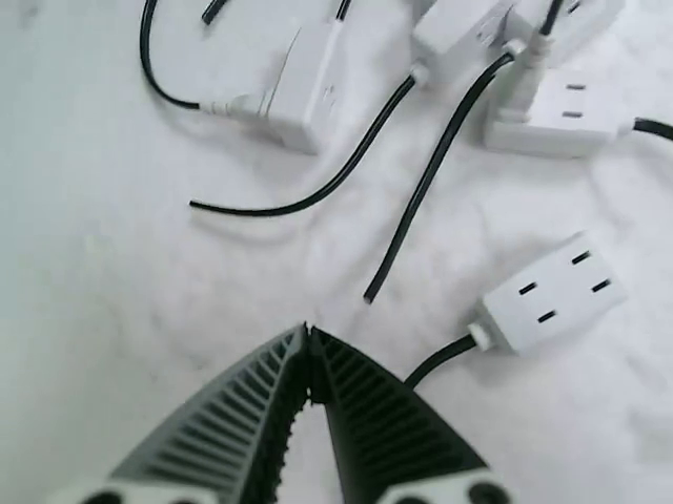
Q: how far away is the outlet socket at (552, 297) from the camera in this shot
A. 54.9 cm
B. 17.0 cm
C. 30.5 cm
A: B
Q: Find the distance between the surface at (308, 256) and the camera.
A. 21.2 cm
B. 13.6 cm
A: A
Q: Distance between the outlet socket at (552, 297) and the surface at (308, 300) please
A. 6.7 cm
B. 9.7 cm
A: B
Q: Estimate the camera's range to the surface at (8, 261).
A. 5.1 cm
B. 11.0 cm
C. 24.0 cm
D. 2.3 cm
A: C
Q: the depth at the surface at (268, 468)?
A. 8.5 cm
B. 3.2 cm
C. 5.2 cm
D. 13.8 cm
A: A
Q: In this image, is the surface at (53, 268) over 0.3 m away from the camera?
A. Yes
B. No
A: B
